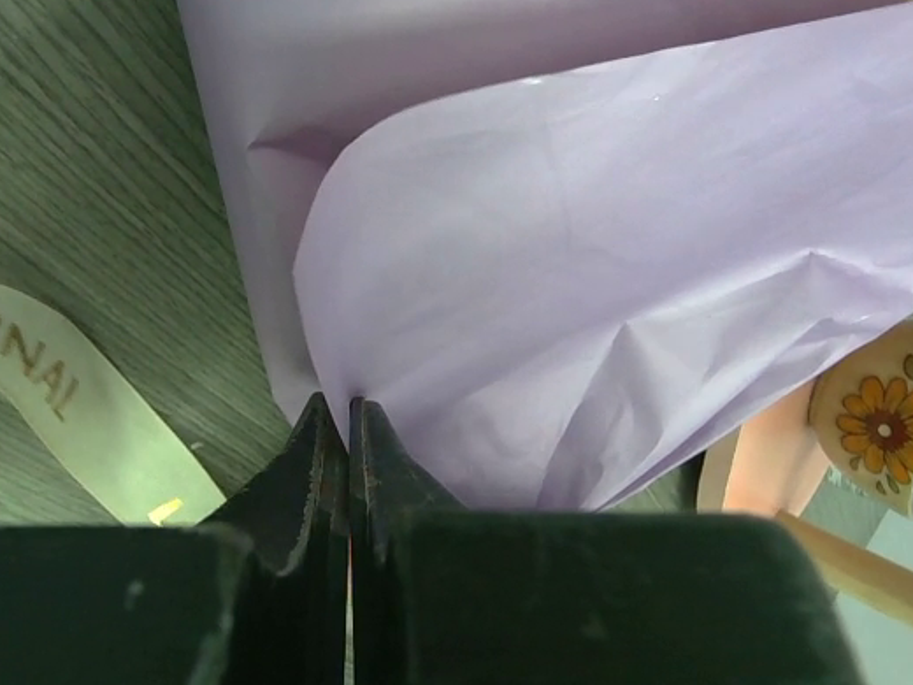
the flowered cup near x=864, y=408 left or right of hand - right
lateral gap from the fingertips to the paper near x=576, y=271 - right 6.3 cm
the flowered cup near x=864, y=408 approach depth from fingertips - 11.6 cm
the paper near x=576, y=271 distance along gripper axis - 5.2 cm
